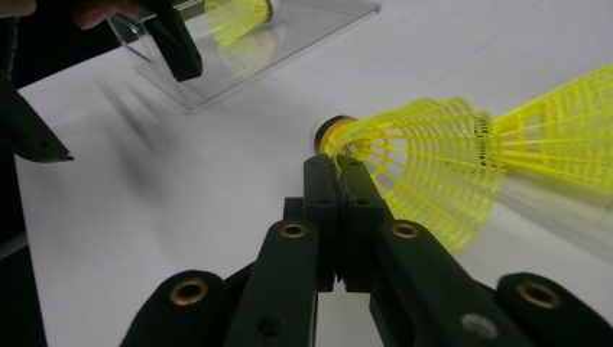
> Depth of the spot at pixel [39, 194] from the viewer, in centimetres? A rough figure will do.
Maybe 22 cm.
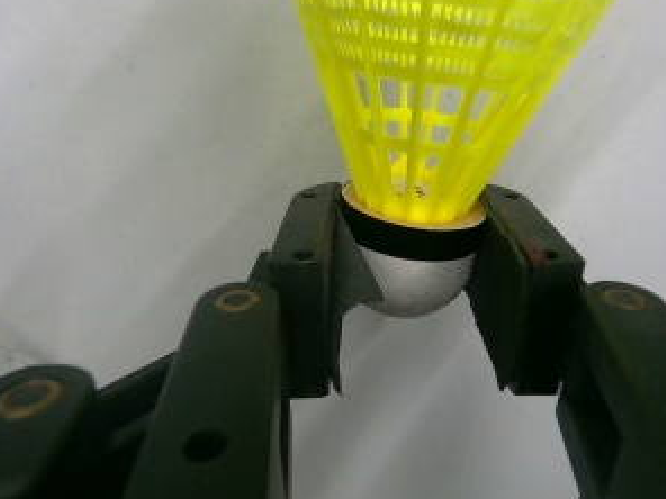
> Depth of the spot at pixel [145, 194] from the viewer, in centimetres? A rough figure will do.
Maybe 13 cm.
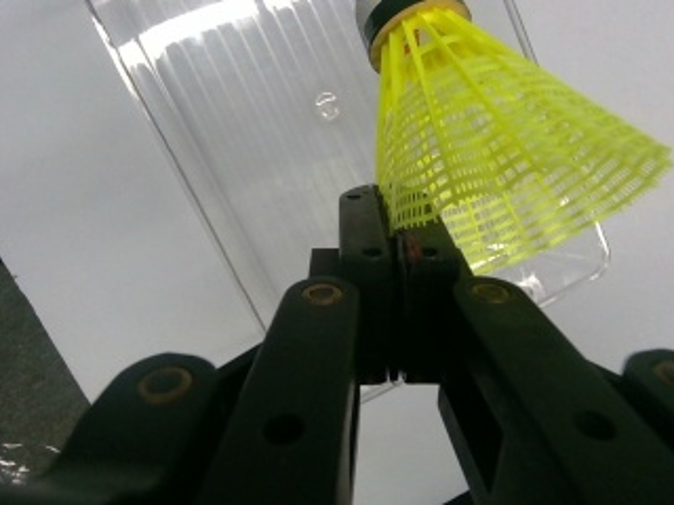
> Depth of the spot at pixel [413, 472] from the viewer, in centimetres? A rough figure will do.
Maybe 29 cm.
